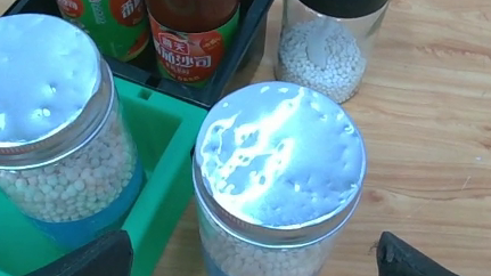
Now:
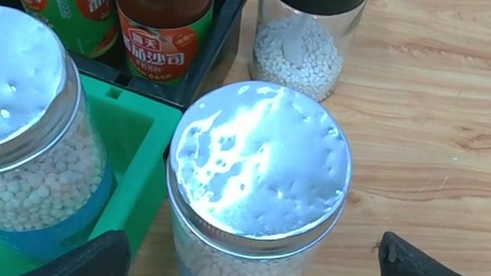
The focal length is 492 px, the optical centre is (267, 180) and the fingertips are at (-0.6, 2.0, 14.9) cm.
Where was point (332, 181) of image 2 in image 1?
[347, 176]
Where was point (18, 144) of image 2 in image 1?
[57, 140]
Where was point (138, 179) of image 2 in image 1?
[166, 175]
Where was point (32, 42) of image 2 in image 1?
[70, 47]
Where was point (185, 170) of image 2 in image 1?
[208, 164]
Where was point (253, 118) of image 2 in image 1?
[273, 116]
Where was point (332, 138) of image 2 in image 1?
[347, 135]
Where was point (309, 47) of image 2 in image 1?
[332, 49]
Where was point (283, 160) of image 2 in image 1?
[301, 155]
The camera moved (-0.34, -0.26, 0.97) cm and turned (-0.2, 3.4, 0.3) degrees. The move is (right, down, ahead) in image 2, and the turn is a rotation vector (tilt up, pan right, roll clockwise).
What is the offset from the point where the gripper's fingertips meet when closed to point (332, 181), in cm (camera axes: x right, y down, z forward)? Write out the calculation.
In image 1: (347, 176)
Lens distortion: small, but the parallax is too slight for a reliable depth
Estimated depth ≈ 14.9 cm
Right of the camera = (x − centre x) × depth ÷ focal length = (332 − 267) × 14.9 ÷ 492 = 2.0 cm
Down from the camera = (y − centre y) × depth ÷ focal length = (181 − 180) × 14.9 ÷ 492 = 0.0 cm
Offset = (right, down, depth) − fingertips = (2.0, 0.0, 14.9) − (-0.6, 2.0, 14.9) = (2.6, -2.0, 0.0) cm
Between the fingers? maybe
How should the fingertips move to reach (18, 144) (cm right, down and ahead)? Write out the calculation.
In image 1: (57, 140)
Lens distortion: small
With the camera's turn undone = (57, 140) rotated by (0.2, -3.4, -0.3) degrees = (21, 138)
Disparity in y = 138 − 144 = -6 px, too small to triangulate
Estimated depth ≈ 14.4 cm
Right of the camera = (x − centre x) × depth ÷ focal length = (18 − 267) × 14.4 ÷ 492 = -7.3 cm
Down from the camera = (y − centre y) × depth ÷ focal length = (144 − 180) × 14.4 ÷ 492 = -1.1 cm
Offset = (right, down, depth) − fingertips = (-7.3, -1.1, 14.4) − (-0.6, 2.0, 14.9) = (-6.7, -3.1, -0.5) cm
Between the fingers? no
